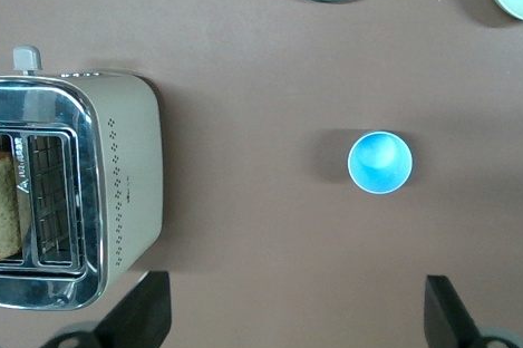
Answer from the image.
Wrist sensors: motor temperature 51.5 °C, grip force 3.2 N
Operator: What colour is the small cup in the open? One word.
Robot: Blue
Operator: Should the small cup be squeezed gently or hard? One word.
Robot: Gently
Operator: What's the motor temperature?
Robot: 51.5 °C
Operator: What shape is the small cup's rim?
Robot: Round, like a circle
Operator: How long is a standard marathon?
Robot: About 42.2 km
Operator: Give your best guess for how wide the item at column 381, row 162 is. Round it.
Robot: roughly 8 centimetres
